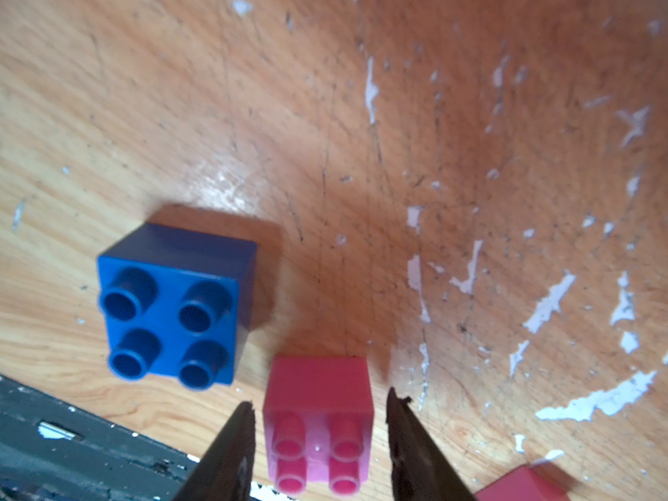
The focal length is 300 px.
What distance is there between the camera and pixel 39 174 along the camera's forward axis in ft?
0.24

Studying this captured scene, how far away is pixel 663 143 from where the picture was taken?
0.245 feet

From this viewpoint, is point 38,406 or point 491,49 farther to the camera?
point 38,406

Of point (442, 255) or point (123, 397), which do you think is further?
point (123, 397)

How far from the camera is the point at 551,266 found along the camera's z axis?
0.09 metres

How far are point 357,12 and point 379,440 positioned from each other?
0.422 ft

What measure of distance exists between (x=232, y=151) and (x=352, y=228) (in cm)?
3.6

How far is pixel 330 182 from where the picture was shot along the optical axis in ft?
0.25

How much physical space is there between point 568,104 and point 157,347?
0.11m

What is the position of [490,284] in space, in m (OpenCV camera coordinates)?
(0.046, 0.009, 0.090)

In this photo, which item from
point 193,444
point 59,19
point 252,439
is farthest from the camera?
point 193,444

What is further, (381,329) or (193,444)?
(193,444)

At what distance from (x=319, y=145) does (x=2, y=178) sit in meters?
0.08

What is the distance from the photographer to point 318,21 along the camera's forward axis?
63mm

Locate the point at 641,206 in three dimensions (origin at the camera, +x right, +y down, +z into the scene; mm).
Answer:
(80, -11, 81)

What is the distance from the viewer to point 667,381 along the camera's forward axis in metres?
0.11

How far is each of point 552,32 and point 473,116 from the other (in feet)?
0.07

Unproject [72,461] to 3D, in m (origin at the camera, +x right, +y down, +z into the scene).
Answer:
(-0.111, 0.084, 0.123)

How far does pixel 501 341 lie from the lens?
0.323 ft

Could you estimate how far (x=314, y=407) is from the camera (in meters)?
0.08

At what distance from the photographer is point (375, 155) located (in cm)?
7.4

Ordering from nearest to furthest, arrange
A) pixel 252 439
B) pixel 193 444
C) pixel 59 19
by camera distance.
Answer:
1. pixel 59 19
2. pixel 252 439
3. pixel 193 444
